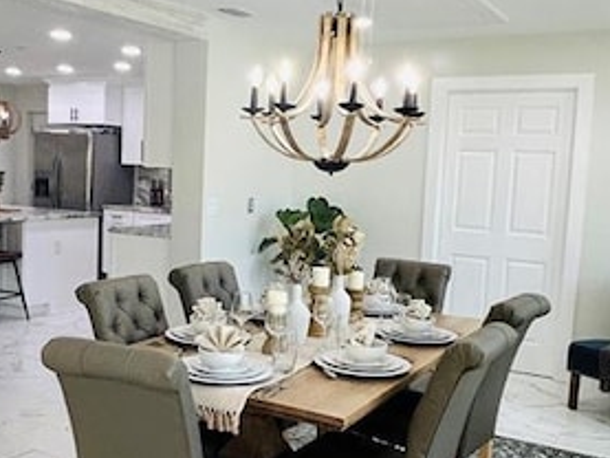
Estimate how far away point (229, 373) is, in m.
2.675
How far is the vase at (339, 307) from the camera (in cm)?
337.1
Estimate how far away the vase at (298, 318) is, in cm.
322.9
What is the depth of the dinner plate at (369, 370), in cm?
285.3
